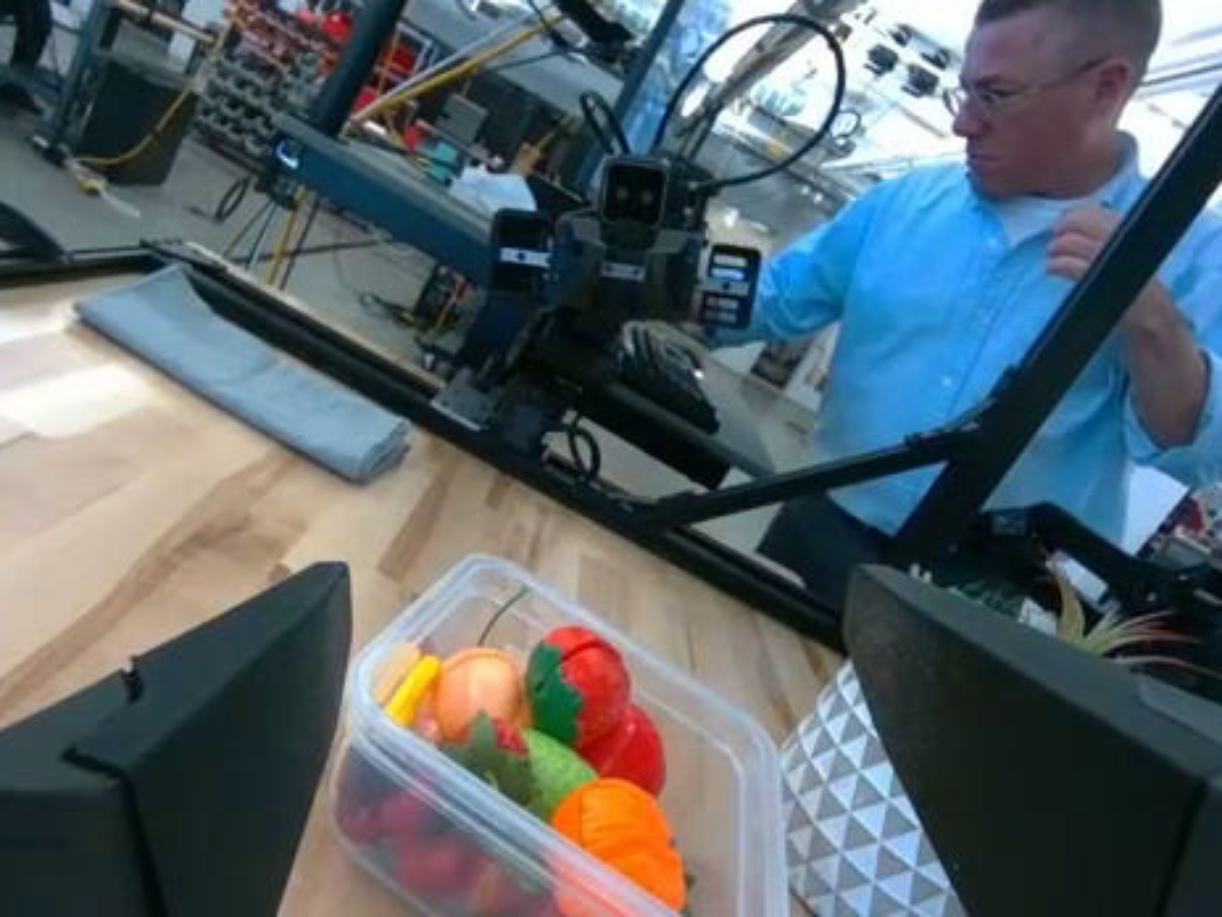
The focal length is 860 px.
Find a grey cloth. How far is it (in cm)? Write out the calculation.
Position in the image: (154, 314)
Endpoints: (120, 287), (392, 468)
Span in pixels = sqrt((392 - 120)**2 + (468 - 287)**2) = 327 px
Actual span ~ 23.8 cm
Distance from the camera = focal length * actual span / span in pixels = 860 * 23.8 / 327 = 62.6 cm
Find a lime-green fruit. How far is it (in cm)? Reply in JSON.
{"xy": [562, 770], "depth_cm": 32.6}
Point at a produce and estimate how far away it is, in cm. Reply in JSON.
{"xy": [575, 670], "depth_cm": 35.1}
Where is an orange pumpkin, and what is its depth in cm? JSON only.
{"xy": [609, 815], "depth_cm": 30.3}
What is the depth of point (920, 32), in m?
4.208
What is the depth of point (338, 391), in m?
0.697
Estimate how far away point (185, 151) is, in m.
3.994
